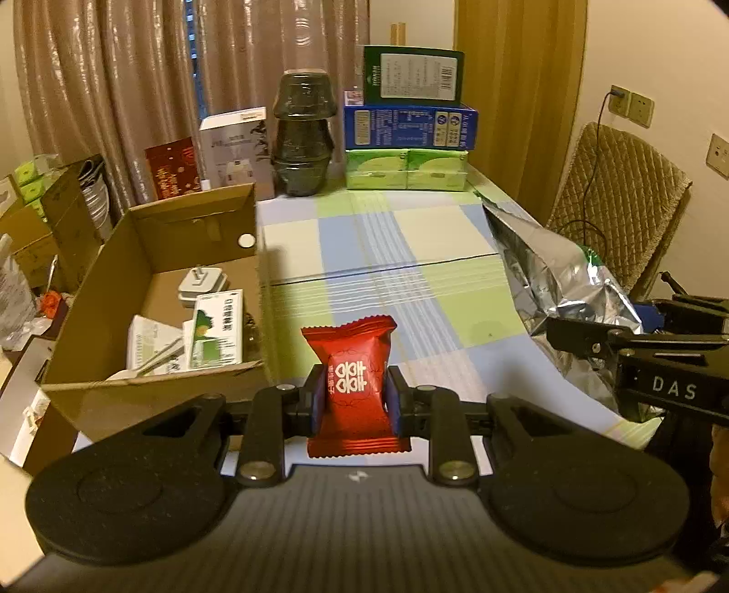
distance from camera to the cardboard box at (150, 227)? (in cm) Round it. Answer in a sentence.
The cardboard box at (150, 227) lies at roughly 45 centimeters from the camera.

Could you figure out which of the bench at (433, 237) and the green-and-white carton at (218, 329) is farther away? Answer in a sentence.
Of the two, the bench at (433, 237) and the green-and-white carton at (218, 329), the farther is the bench.

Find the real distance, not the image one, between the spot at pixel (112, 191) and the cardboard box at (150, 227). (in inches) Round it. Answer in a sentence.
Between the spot at pixel (112, 191) and the cardboard box at (150, 227), the distance is 52 inches.

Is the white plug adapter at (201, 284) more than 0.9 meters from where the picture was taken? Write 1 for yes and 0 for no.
0

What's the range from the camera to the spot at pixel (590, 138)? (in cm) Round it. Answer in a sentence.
The spot at pixel (590, 138) is at a depth of 79 centimeters.

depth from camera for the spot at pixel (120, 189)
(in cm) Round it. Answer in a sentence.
Along the camera's viewing axis, the spot at pixel (120, 189) is 134 centimeters out.

